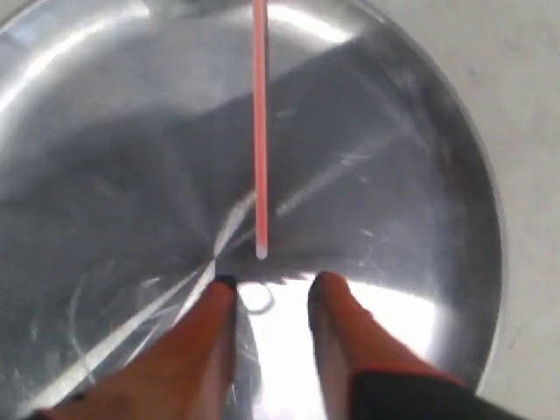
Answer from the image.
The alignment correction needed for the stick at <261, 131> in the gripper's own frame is 0.6 centimetres left and 2.9 centimetres up.
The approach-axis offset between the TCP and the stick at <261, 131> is 8.8 centimetres.
